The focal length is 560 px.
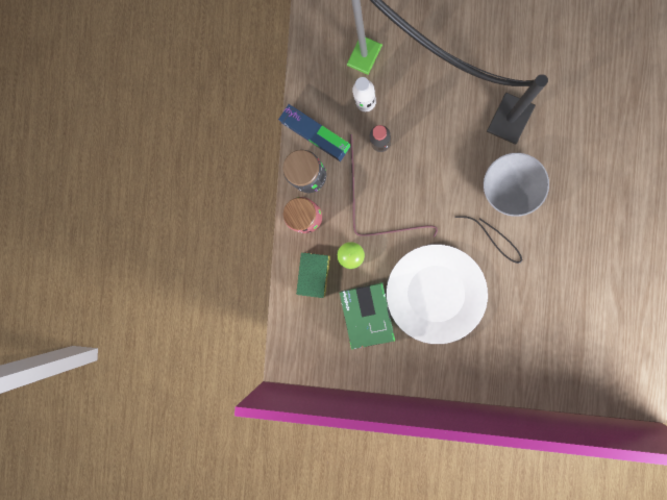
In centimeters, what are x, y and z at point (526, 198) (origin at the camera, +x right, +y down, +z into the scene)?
(45.3, -12.1, 131.4)

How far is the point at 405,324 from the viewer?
133.2 centimetres

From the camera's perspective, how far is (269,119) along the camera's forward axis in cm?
230.3

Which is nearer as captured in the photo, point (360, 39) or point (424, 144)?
point (360, 39)

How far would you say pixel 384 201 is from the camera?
1.358 meters

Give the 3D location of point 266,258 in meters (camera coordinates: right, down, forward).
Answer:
(-0.277, 0.037, 2.296)

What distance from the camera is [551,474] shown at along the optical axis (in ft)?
7.076

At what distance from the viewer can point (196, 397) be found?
2320 mm

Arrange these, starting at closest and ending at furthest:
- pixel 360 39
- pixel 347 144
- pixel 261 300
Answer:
pixel 360 39 < pixel 347 144 < pixel 261 300

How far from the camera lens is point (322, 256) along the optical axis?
133.5 cm

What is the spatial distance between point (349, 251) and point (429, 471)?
1300 mm

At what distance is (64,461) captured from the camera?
2.382m

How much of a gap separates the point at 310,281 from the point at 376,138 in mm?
371

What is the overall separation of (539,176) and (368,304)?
19.42 inches

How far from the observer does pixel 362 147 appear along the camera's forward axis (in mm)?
1366

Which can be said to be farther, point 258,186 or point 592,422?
point 258,186

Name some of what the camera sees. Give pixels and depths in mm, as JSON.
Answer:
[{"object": "bottle", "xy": [364, 94], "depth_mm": 1249}, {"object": "box", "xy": [314, 132], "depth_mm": 1332}, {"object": "bowl", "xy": [516, 184], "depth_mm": 1319}]

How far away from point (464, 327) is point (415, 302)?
5.01 inches
